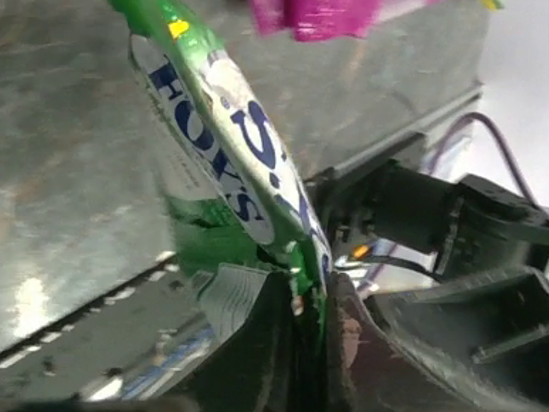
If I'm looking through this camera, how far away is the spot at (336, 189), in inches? 17.4 in.
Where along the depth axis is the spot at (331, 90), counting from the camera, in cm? 39.9 cm.
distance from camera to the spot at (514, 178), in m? 0.747 m.
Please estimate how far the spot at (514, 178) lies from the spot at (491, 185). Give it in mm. 310 mm.
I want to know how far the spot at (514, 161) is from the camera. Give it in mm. 746 mm.
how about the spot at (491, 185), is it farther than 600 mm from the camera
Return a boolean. False
